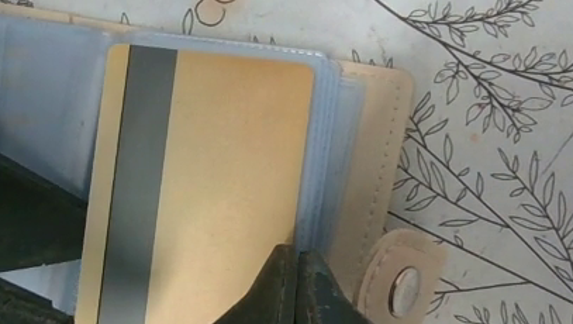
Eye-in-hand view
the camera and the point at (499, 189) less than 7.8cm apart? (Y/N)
N
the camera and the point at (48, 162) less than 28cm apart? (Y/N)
Y
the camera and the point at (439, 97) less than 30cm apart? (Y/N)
Y
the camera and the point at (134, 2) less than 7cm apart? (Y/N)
N
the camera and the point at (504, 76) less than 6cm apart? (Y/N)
N
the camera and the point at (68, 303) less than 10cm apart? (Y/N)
N
